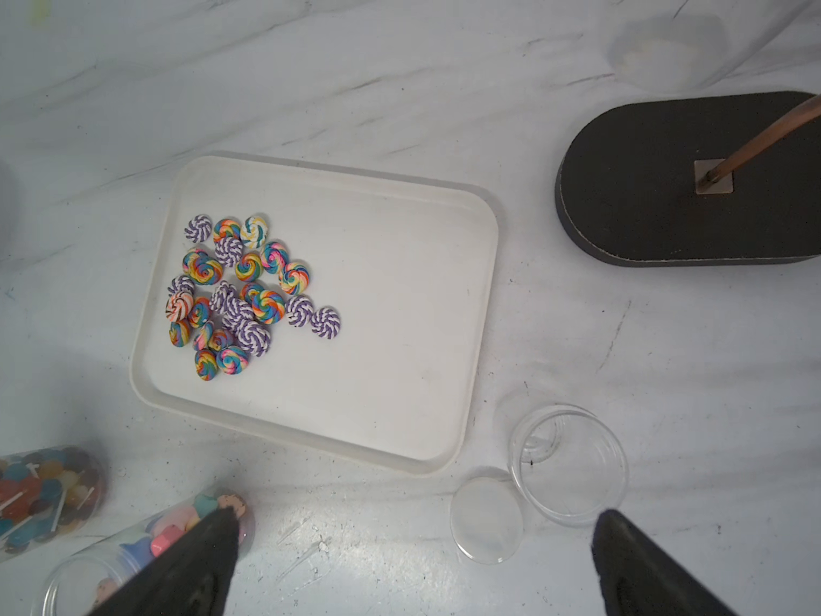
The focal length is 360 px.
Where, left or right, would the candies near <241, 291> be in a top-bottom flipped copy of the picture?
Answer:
left
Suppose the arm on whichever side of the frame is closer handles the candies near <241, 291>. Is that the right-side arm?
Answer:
no
